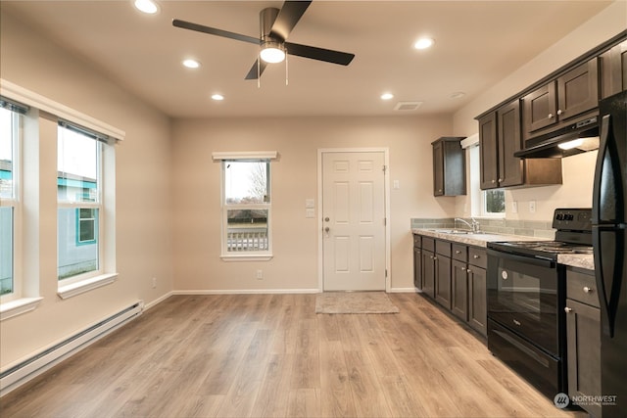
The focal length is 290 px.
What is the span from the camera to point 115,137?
3.05 metres

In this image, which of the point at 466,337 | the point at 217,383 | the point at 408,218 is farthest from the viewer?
the point at 408,218

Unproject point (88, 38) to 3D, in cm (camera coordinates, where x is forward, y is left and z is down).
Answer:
(235, 182, -138)

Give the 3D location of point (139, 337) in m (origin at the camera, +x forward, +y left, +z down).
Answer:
(2.82, 1.68, 1.24)

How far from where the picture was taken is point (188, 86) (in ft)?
10.7

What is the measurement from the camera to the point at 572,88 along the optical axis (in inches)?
81.3

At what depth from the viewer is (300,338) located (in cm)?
276

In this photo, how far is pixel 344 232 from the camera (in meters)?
4.34

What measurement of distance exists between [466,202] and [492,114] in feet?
4.45

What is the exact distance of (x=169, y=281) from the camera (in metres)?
4.25

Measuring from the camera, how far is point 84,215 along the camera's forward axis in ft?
9.30

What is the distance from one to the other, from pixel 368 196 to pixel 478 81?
1.94 m

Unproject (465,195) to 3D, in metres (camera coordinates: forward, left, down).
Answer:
(3.99, -2.09, -0.19)

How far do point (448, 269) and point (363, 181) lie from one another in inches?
67.7

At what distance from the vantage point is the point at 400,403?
1.82 metres

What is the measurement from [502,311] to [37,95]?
3893mm

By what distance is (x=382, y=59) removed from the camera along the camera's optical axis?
2709 millimetres

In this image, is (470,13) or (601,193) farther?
(470,13)

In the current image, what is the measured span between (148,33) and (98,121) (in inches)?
41.8

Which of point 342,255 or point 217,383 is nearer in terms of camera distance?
point 217,383

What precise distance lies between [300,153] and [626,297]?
3650mm

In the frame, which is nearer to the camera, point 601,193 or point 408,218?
point 601,193

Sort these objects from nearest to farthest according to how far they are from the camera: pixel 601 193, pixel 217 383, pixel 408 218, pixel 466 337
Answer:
pixel 601 193 < pixel 217 383 < pixel 466 337 < pixel 408 218
